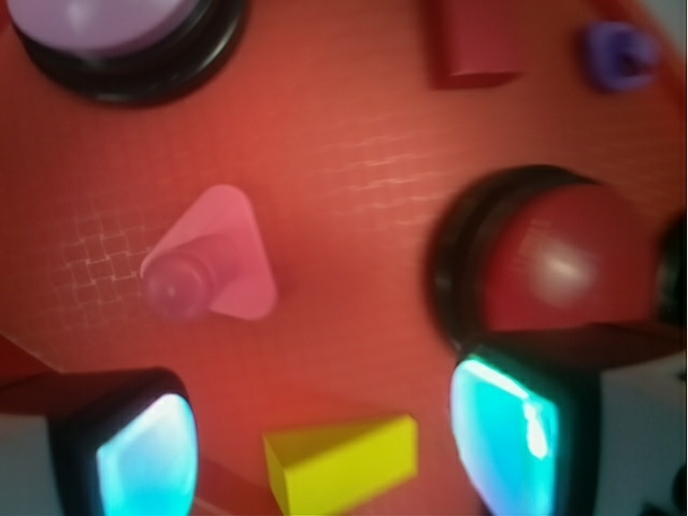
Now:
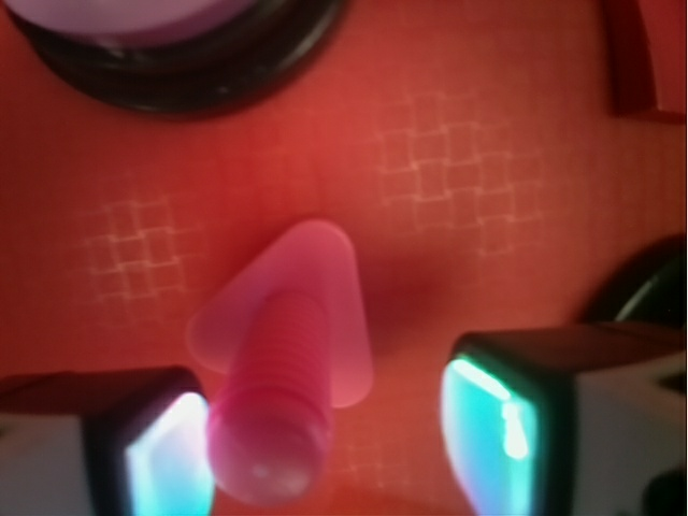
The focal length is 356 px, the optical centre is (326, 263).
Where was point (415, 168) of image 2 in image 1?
[299, 136]
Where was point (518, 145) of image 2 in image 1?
[369, 119]
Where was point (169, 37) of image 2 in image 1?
[128, 50]
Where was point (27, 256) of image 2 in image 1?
[22, 208]
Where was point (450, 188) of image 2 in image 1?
[325, 150]
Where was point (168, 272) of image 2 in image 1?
[127, 215]
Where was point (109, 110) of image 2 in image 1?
[86, 102]
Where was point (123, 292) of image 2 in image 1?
[94, 232]
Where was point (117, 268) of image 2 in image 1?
[90, 213]
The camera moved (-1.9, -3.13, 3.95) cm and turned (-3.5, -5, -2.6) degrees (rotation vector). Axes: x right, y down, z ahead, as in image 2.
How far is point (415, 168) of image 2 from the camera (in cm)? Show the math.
Same point in image 1: (299, 136)
Lens distortion: small
With the camera's turn undone = (299, 136) rotated by (3.5, 5, 2.6) degrees = (336, 111)
Parallax in x = 336 - 415 = -79 px
Pixels from centre = 336 - 326 = 10 px
Depth = (focal length * move right - pixels from centre * move ahead) / parallax = (356 * (-1.9) - 10 * 3.95) / (-79) = (-676.4 - 39.5) / (-79) = -715.9 / (-79) = 9.1 cm
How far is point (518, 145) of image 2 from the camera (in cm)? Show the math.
Same point in image 1: (369, 119)
Lens distortion: small
With the camera's turn undone = (369, 119) rotated by (3.5, 5, 2.6) degrees = (410, 93)
Parallax in x = 410 - 518 = -108 px
Pixels from centre = 410 - 326 = 84 px
Depth = (focal length * move right - pixels from centre * move ahead) / parallax = (356 * (-1.9) - 84 * 3.95) / (-108) = (-676.4 - 331.8) / (-108) = -1008.2 / (-108) = 9.3 cm
